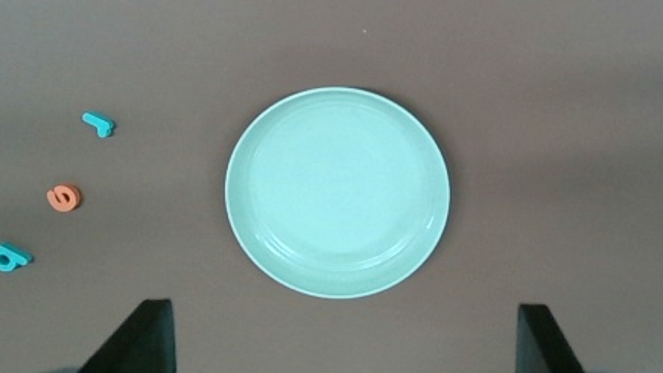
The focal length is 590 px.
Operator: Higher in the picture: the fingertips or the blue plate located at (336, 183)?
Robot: The blue plate located at (336, 183).
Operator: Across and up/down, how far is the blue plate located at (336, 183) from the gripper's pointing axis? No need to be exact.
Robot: Left by 1in, down by 2in.
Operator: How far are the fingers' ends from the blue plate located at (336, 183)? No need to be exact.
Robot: Roughly 15in.
